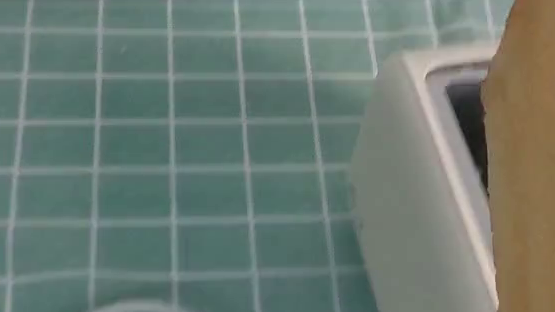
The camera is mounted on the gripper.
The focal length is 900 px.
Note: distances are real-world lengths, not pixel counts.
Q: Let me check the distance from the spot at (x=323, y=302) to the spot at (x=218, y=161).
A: From the spot at (x=323, y=302) to the spot at (x=218, y=161) it is 4.6 inches.
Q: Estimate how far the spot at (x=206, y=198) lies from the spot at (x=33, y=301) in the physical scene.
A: The spot at (x=33, y=301) and the spot at (x=206, y=198) are 4.7 inches apart.
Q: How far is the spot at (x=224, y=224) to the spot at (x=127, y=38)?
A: The spot at (x=127, y=38) lies at a distance from the spot at (x=224, y=224) of about 6.2 inches.
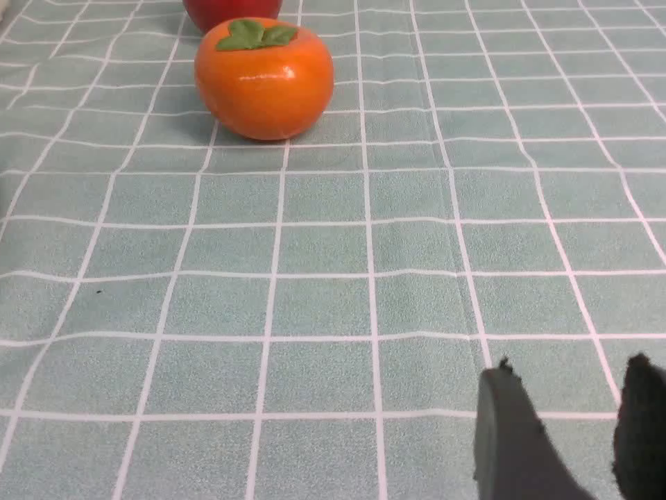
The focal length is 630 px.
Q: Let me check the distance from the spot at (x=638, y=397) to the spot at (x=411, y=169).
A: From the spot at (x=638, y=397) to the spot at (x=411, y=169) it is 11.0 inches.
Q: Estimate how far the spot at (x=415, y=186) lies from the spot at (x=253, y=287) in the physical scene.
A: The spot at (x=253, y=287) and the spot at (x=415, y=186) are 4.6 inches apart.
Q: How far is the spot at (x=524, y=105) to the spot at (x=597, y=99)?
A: The spot at (x=597, y=99) lies at a distance from the spot at (x=524, y=105) of about 1.9 inches.
